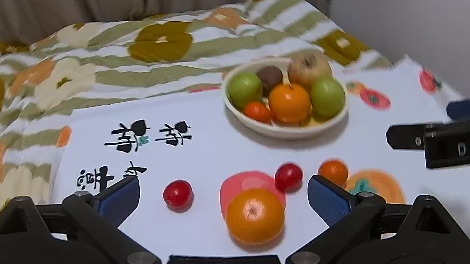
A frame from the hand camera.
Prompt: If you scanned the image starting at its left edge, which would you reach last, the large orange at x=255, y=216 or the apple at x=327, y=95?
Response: the apple

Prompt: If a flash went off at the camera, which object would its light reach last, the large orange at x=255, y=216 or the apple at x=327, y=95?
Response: the apple

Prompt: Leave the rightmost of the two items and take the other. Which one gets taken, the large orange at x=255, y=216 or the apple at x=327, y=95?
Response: the large orange

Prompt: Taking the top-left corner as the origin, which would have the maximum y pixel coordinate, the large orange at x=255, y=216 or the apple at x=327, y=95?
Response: the large orange

